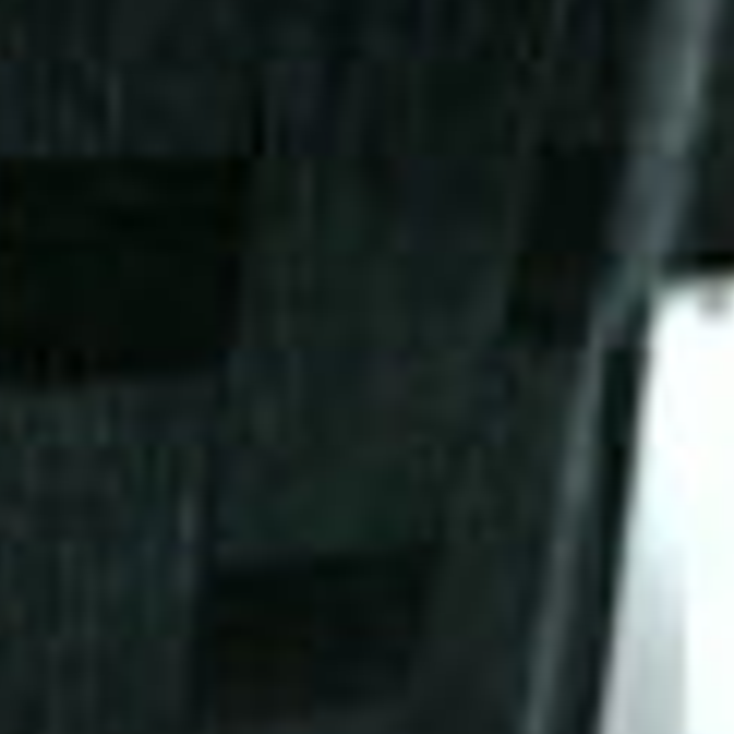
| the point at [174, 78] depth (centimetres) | 21 |
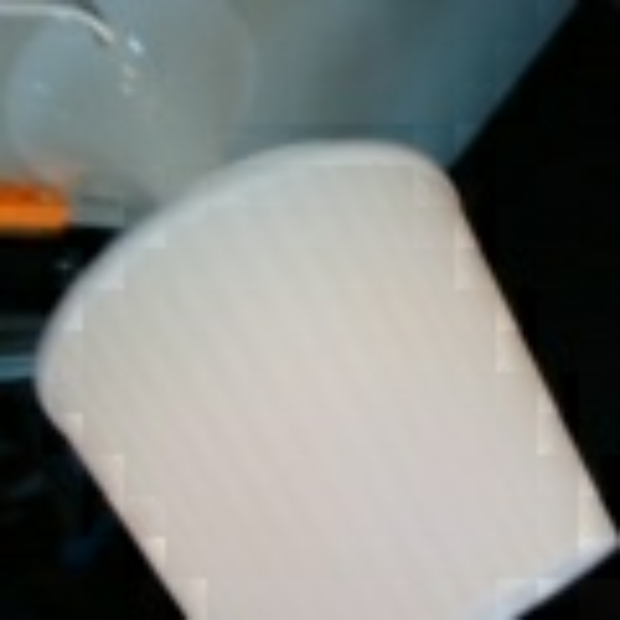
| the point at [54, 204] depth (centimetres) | 41 |
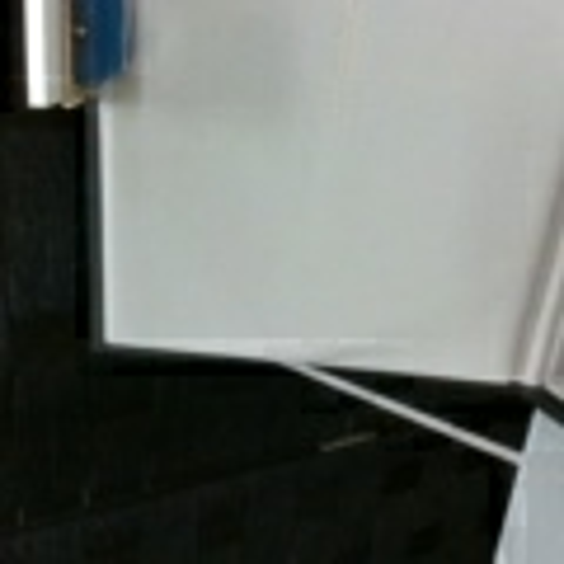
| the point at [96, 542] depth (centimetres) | 43 |
